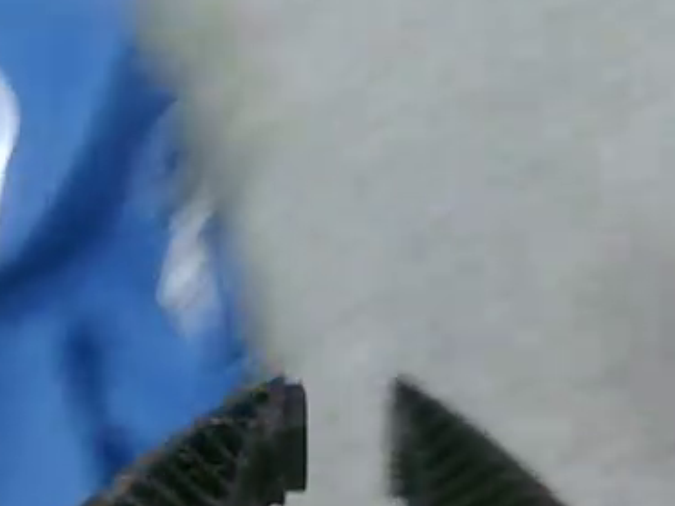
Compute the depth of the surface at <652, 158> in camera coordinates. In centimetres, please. 26.5 cm
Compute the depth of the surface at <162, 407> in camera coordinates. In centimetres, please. 25.6 cm
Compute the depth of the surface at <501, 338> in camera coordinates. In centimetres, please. 26.1 cm
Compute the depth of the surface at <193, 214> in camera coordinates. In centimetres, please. 25.9 cm
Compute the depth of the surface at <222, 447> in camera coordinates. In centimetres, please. 11.2 cm
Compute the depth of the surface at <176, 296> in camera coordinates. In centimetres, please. 25.8 cm
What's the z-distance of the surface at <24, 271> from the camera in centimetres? 25.2 cm
